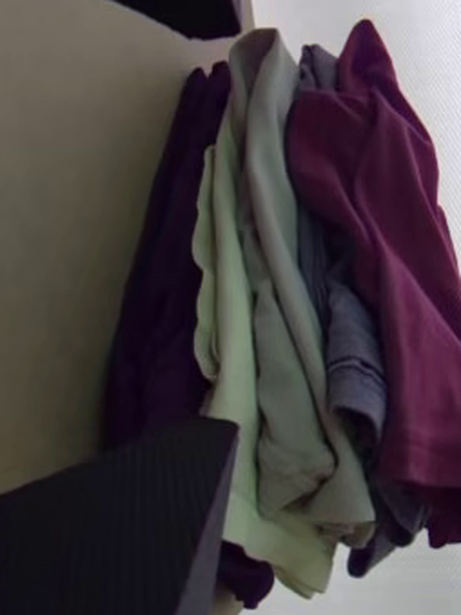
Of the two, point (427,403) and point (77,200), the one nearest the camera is point (427,403).
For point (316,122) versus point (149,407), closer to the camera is point (149,407).
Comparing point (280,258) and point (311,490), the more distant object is point (280,258).
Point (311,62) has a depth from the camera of 40.6 cm.
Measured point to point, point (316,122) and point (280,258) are 10.4 cm apart.
